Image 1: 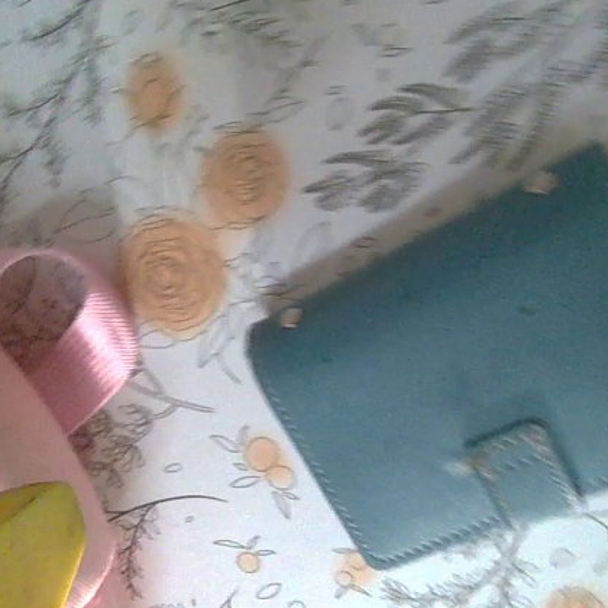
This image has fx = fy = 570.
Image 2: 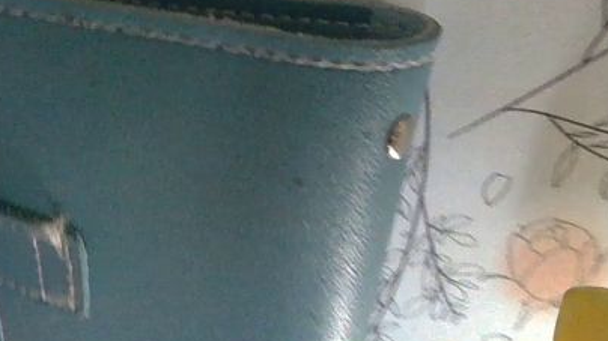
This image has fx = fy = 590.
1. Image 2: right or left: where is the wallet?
left
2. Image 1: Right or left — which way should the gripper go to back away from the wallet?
left
